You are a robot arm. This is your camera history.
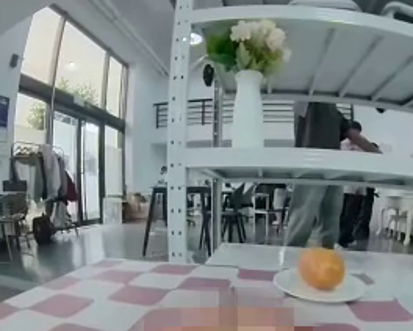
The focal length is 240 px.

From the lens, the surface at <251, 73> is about 2.3 feet away.
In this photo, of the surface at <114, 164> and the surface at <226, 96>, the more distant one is the surface at <114, 164>.
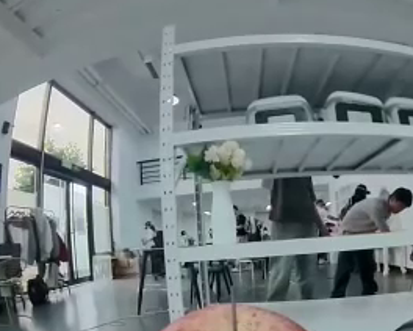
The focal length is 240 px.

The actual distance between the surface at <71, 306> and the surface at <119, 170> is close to 13.3 feet.
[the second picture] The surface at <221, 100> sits 4.9 feet from the camera.
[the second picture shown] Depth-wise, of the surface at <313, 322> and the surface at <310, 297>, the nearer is the surface at <313, 322>.
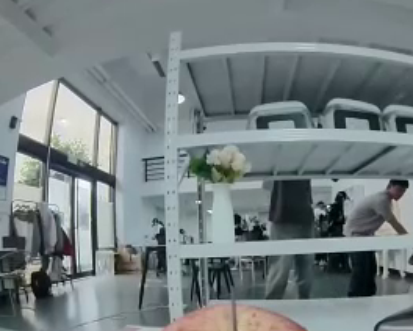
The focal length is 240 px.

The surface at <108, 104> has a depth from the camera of 20.2 feet.
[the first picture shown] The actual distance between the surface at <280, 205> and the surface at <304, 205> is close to 9.6 feet.
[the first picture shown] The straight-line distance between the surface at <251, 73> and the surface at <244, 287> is 1.9 feet.
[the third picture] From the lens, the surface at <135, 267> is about 16.4 feet away.
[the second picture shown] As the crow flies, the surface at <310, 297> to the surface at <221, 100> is 5.3 feet.
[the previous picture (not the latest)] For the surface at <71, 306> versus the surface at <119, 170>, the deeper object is the surface at <119, 170>.
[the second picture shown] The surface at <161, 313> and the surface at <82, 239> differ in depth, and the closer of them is the surface at <161, 313>.
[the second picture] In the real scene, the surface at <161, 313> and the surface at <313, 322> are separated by 6.6 feet, point to point.
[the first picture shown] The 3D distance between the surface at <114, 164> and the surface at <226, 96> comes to 16.2 feet.
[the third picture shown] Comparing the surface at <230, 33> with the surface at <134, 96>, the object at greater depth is the surface at <134, 96>.
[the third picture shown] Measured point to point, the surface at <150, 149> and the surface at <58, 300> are 16.7 feet apart.
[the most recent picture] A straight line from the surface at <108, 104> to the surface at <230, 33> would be 16.4 feet long.
